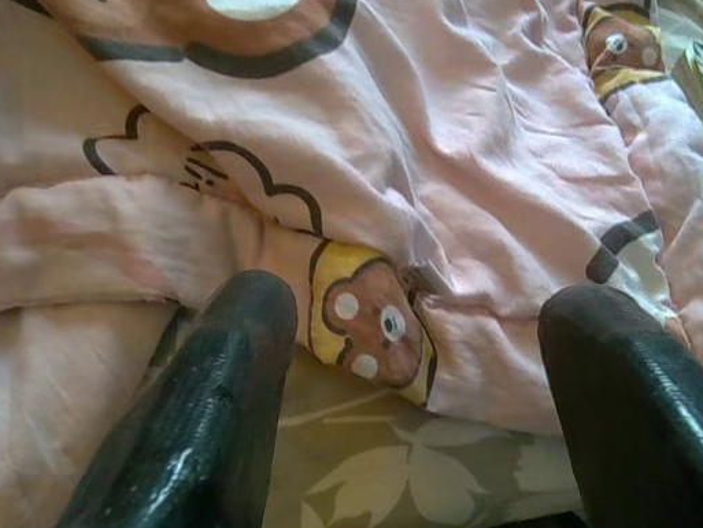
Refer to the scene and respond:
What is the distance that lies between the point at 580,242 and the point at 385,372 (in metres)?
0.104

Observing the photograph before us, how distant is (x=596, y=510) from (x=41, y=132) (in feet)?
0.776

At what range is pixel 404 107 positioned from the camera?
258 millimetres

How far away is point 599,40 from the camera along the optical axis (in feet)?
0.997

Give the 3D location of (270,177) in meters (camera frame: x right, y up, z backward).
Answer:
(-0.032, 0.034, -0.221)

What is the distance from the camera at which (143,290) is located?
220mm

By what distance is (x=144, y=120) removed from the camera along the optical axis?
0.234m

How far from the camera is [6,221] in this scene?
0.218 m

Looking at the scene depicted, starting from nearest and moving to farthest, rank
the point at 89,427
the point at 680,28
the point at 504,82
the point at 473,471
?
the point at 89,427, the point at 473,471, the point at 504,82, the point at 680,28

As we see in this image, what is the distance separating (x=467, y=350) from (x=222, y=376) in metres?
0.174

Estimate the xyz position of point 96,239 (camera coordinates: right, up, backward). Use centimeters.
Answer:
(-9.8, 0.9, -21.8)

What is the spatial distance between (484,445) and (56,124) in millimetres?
223

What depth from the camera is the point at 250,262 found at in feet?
0.765

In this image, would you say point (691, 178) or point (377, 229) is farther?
point (691, 178)

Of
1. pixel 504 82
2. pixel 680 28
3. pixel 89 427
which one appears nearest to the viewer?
pixel 89 427

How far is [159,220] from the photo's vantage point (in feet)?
0.731

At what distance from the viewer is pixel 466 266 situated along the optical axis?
23.5 cm

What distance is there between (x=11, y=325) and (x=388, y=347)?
0.143 meters

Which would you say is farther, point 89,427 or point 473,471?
point 473,471

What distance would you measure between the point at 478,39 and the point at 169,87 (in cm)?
16.0

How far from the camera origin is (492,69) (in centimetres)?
28.1

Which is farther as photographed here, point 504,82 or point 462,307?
point 504,82

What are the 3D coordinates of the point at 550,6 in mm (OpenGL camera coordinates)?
(114, 147, -312)
